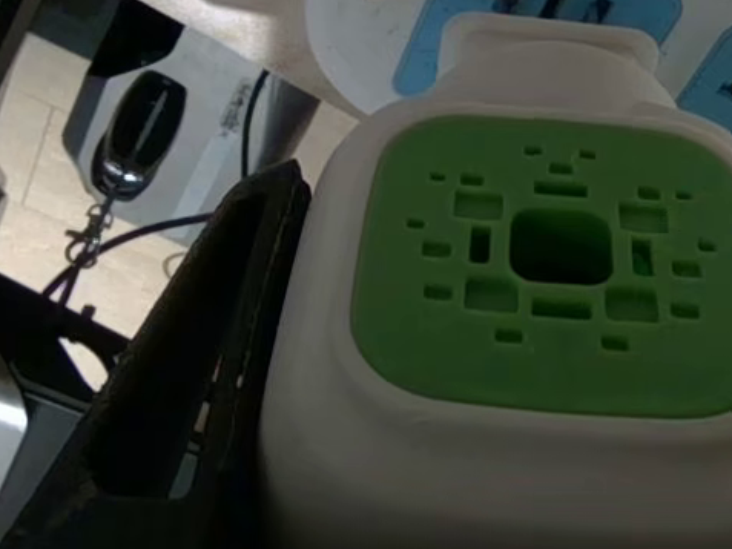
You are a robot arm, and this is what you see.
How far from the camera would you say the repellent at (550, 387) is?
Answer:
8.0 centimeters
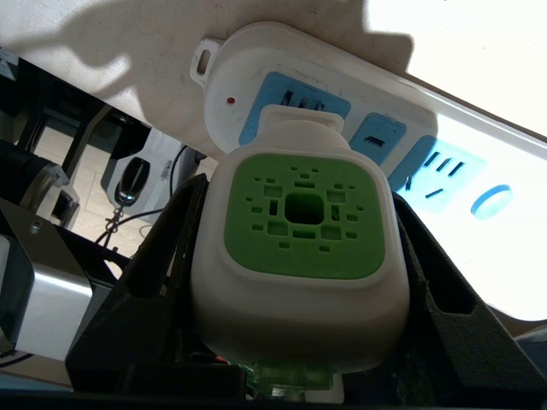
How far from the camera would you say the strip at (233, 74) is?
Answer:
15.7 centimeters
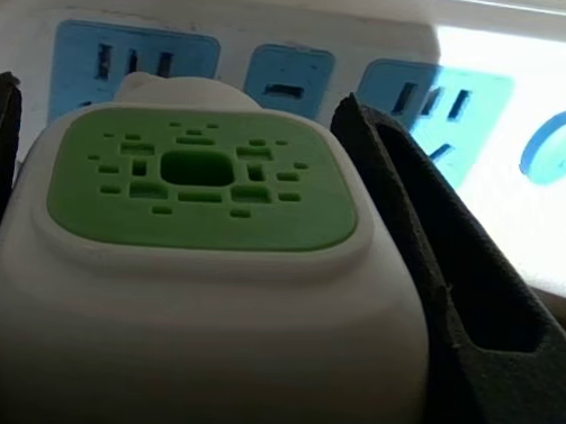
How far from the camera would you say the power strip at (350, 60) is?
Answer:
16.5 centimeters
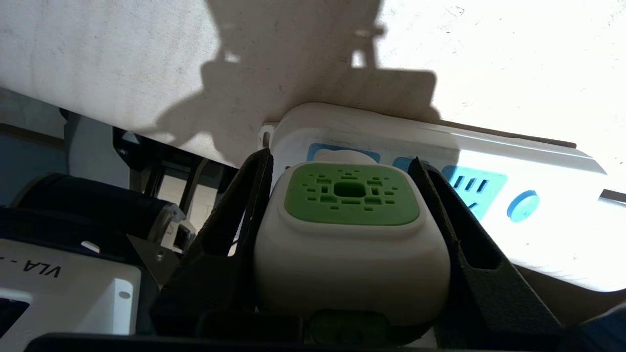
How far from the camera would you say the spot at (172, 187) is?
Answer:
79.6 centimeters
